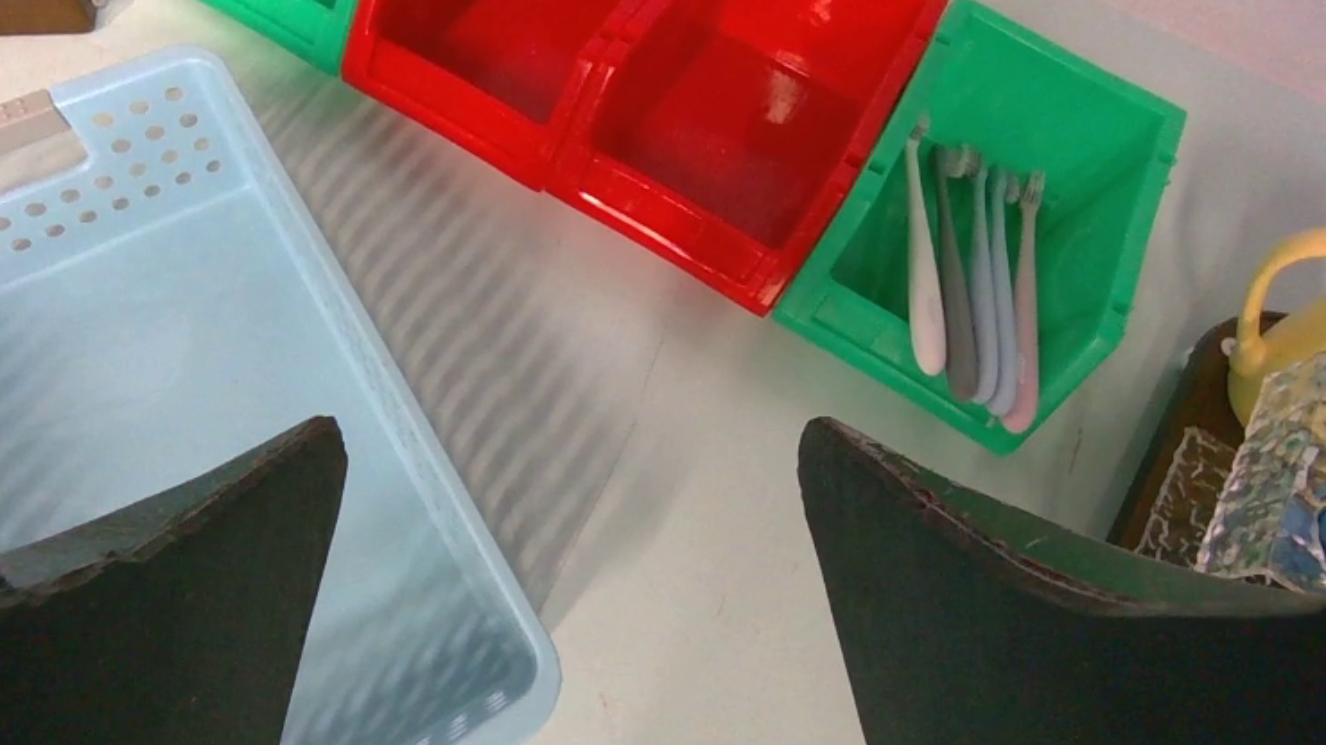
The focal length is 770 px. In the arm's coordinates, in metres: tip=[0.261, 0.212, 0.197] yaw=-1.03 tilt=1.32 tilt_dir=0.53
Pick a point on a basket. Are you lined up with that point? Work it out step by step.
Basket: at (76, 340)
Spot straight below the gripper: (552, 578)
Gap right in the image ≈ -0.216 m
Gap up in the image ≈ 0.099 m
Image right, in the arm's axes = (cos(yaw), sin(yaw)) = (cos(-1.03), sin(-1.03)) = (0.515, -0.857)
Image up, in the arm's axes = (-sin(yaw), cos(yaw)) = (0.857, 0.515)
Move = gap right × image right + gap up × image up = -0.216 × (0.515, -0.857) + 0.099 × (0.857, 0.515) = (-0.026, 0.236) m
Target = tip + move = (0.261, 0.212) + (-0.026, 0.236) = (0.235, 0.448) m
Distance to move = √((-0.026)² + 0.236²) = 0.237 m
Lined up (within 0.02 m)? 0.237 ≥ 0.02, so no
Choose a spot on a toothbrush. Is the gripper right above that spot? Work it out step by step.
Toothbrush: at (1027, 315)
Spot straight below the gripper: (552, 578)
Gap right in the image ≈ 0.210 m
Gap up in the image ≈ 0.109 m
Image right, in the arm's axes = (cos(yaw), sin(yaw)) = (cos(-1.03), sin(-1.03)) = (0.515, -0.857)
Image up, in the arm's axes = (-sin(yaw), cos(yaw)) = (0.857, 0.515)
Move = gap right × image right + gap up × image up = 0.210 × (0.515, -0.857) + 0.109 × (0.857, 0.515) = (0.202, -0.124) m
Target = tip + move = (0.261, 0.212) + (0.202, -0.124) = (0.463, 0.088) m
Distance to move = √(0.202² + (-0.124)²) = 0.237 m
Lined up (within 0.02 m)? 0.237 ≥ 0.02, so no
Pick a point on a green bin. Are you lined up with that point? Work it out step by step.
Green bin: at (1016, 99)
Spot straight below the gripper: (552, 578)
Gap right in the image ≈ 0.232 m
Gap up in the image ≈ 0.228 m
Image right, in the arm's axes = (cos(yaw), sin(yaw)) = (cos(-1.03), sin(-1.03)) = (0.515, -0.857)
Image up, in the arm's axes = (-sin(yaw), cos(yaw)) = (0.857, 0.515)
Move = gap right × image right + gap up × image up = 0.232 × (0.515, -0.857) + 0.228 × (0.857, 0.515) = (0.315, -0.081) m
Target = tip + move = (0.261, 0.212) + (0.315, -0.081) = (0.576, 0.131) m
Distance to move = √(0.315² + (-0.081)²) = 0.325 m
Lined up (within 0.02 m)? 0.325 ≥ 0.02, so no
